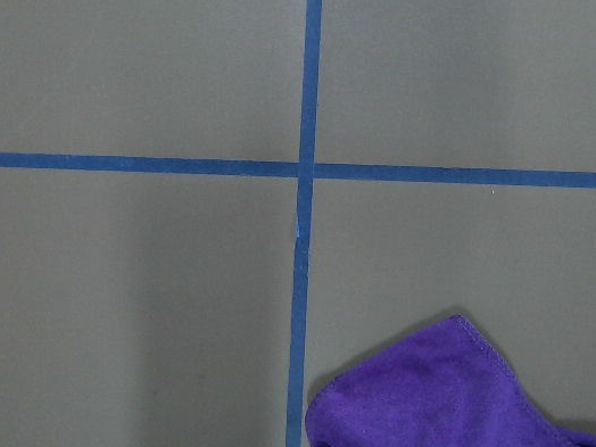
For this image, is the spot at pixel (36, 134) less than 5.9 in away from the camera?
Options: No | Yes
No
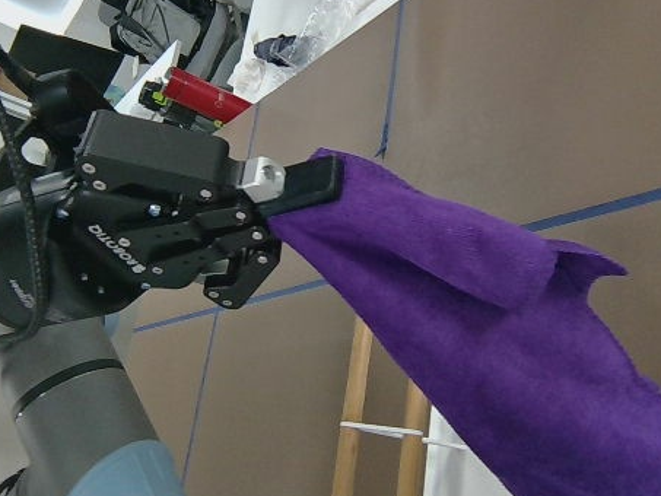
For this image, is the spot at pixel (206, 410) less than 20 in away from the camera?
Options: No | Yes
No
